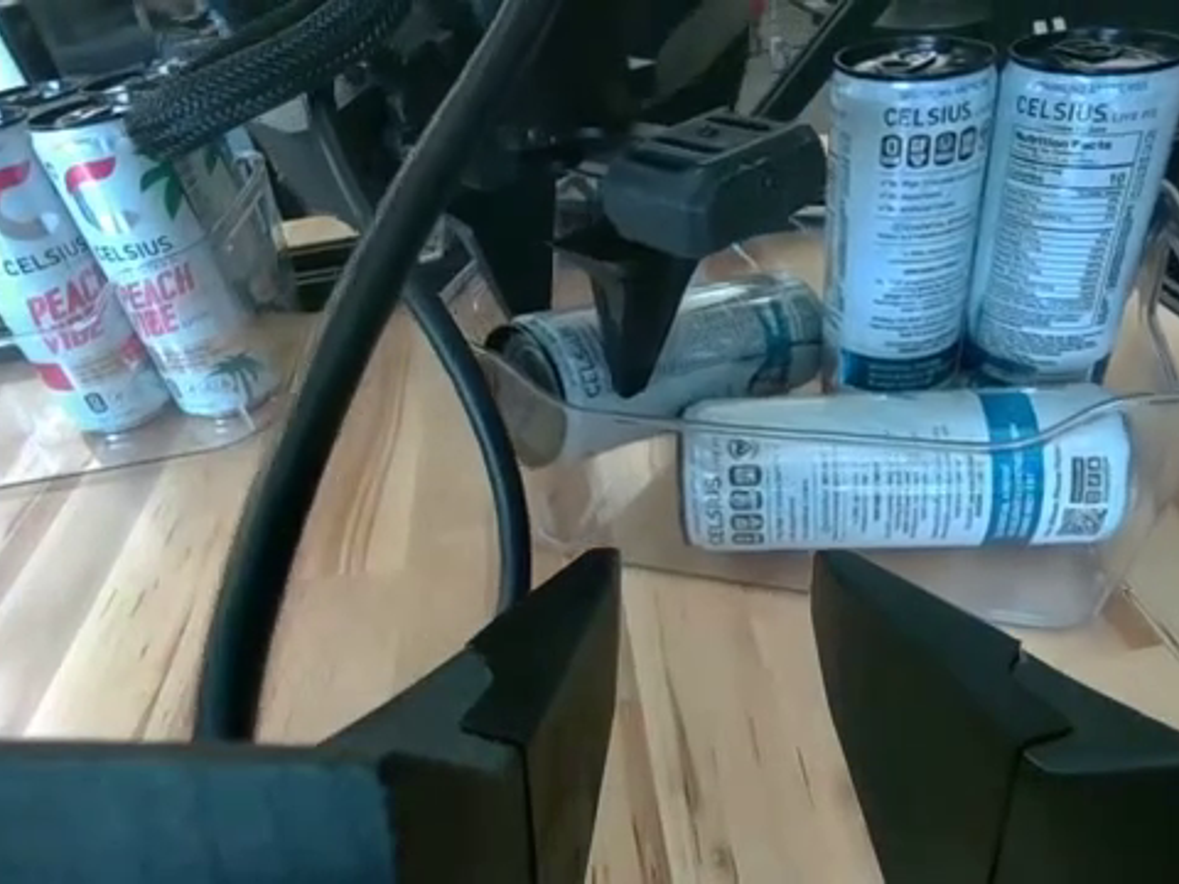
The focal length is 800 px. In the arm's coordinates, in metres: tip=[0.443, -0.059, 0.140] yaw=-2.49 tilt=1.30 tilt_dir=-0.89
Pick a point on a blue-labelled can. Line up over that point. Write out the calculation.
Blue-labelled can: pixel (910, 475)
Spot straight below the gripper: below the picture
Gap right in the picture ≈ 0.062 m
Gap up in the picture ≈ 0.128 m
Picture right, in the arm's axes = (cos(yaw), sin(yaw)) = (cos(-2.49), sin(-2.49)) = (-0.795, -0.606)
Picture up, in the arm's axes = (-sin(yaw), cos(yaw)) = (0.606, -0.795)
Move = gap right × picture right + gap up × picture up = 0.062 × (-0.795, -0.606) + 0.128 × (0.606, -0.795) = (0.028, -0.139) m
Target = tip + move = (0.443, -0.059) + (0.028, -0.139) = (0.471, -0.198) m
Distance to move = √(0.028² + (-0.139)²) = 0.142 m
Already lined up (within 0.02 m)? 0.142 ≥ 0.02, so no
